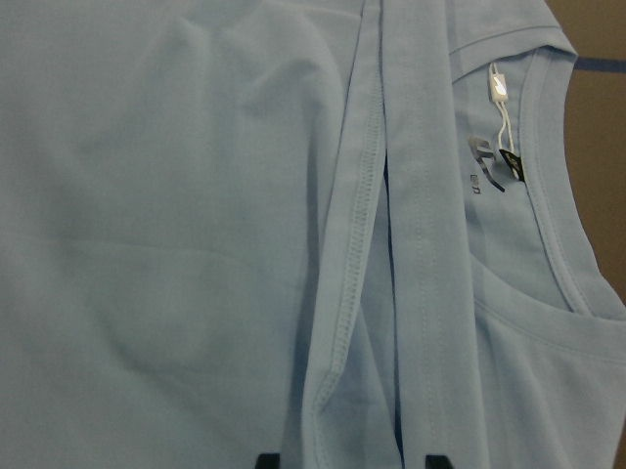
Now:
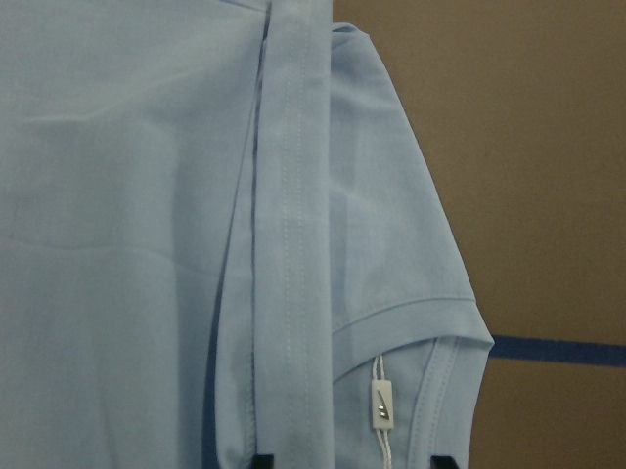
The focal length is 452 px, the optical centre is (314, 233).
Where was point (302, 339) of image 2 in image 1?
[438, 50]
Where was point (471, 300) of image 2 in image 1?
[558, 27]
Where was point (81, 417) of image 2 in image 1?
[299, 91]
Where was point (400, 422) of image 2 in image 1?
[512, 99]
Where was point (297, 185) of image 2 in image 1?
out of view
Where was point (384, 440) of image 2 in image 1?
[502, 107]
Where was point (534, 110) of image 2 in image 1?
out of view
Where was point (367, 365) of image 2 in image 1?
[485, 68]
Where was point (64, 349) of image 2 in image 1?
[282, 56]
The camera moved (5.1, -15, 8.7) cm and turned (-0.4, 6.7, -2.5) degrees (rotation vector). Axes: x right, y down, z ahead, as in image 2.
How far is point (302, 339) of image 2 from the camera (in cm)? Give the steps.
Match in image 1: (438, 50)
Lens distortion: small
With the camera's turn undone = (438, 50) rotated by (0.4, -6.7, 2.5) degrees = (391, 55)
Parallax in y = 55 - 339 = -284 px
Pixels from centre = 55 - 233 = -178 px
Depth = (focal length * move down - pixels from centre * move ahead) / parallax = (452 * (-15) - (-178) * 8.7) / (-284) = (-6780 - (-1548.6)) / (-284) = -5231.4 / (-284) = 18.4 cm
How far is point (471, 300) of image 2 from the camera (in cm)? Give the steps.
Match in image 1: (558, 27)
Lens distortion: small
With the camera's turn undone = (558, 27) rotated by (0.4, -6.7, 2.5) degrees = (502, 44)
Parallax in y = 44 - 300 = -256 px
Pixels from centre = 44 - 233 = -189 px
Depth = (focal length * move down - pixels from centre * move ahead) / parallax = (452 * (-15) - (-189) * 8.7) / (-256) = (-6780 - (-1644.3)) / (-256) = -5135.7 / (-256) = 20.1 cm
